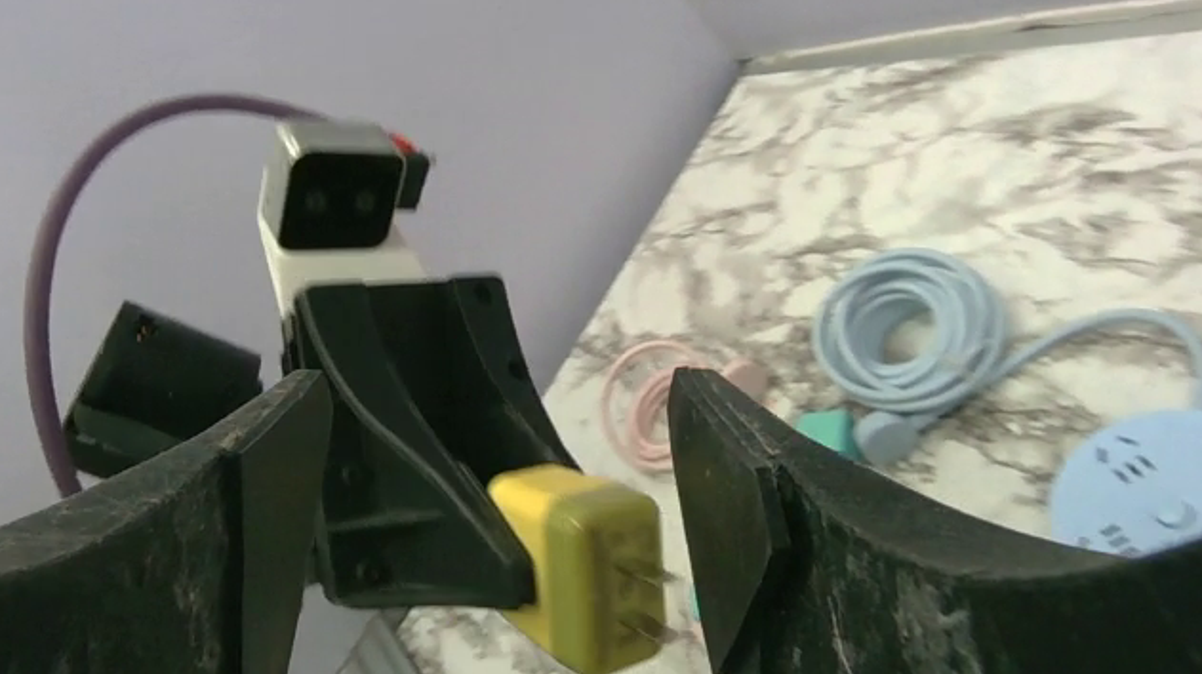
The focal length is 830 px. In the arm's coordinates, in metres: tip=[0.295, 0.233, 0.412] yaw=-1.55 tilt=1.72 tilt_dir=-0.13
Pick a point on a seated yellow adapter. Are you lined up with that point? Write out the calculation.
Seated yellow adapter: pixel (585, 524)
Spot straight below the gripper: below the picture
Offset right in the picture ≈ -0.024 m
Offset up in the picture ≈ 0.008 m
Picture right, in the arm's axes = (cos(yaw), sin(yaw)) = (cos(-1.55), sin(-1.55)) = (0.021, -1.000)
Picture up, in the arm's axes = (-sin(yaw), cos(yaw)) = (1.000, 0.021)
Move = offset right * picture right + offset up * picture up = -0.024 * (0.021, -1.000) + 0.008 * (1.000, 0.021) = (0.007, 0.024) m
Goal = tip + move = (0.295, 0.233) + (0.007, 0.024) = (0.302, 0.257) m
Length of the move = sqrt(0.007^2 + 0.024^2) = 0.025 m
Lined up (within 0.02 m)? 0.025 >= 0.02, so no
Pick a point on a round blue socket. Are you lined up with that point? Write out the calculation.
Round blue socket: pixel (1176, 476)
Spot straight below the gripper: below the picture
Offset right in the picture ≈ 0.084 m
Offset up in the picture ≈ 0.139 m
Picture right, in the arm's axes = (cos(yaw), sin(yaw)) = (cos(-1.55), sin(-1.55)) = (0.021, -1.000)
Picture up, in the arm's axes = (-sin(yaw), cos(yaw)) = (1.000, 0.021)
Move = offset right * picture right + offset up * picture up = 0.084 * (0.021, -1.000) + 0.139 * (1.000, 0.021) = (0.141, -0.081) m
Goal = tip + move = (0.295, 0.233) + (0.141, -0.081) = (0.436, 0.152) m
Length of the move = sqrt(0.141^2 + (-0.081)^2) = 0.163 m
Lined up (within 0.02 m)? 0.163 >= 0.02, so no
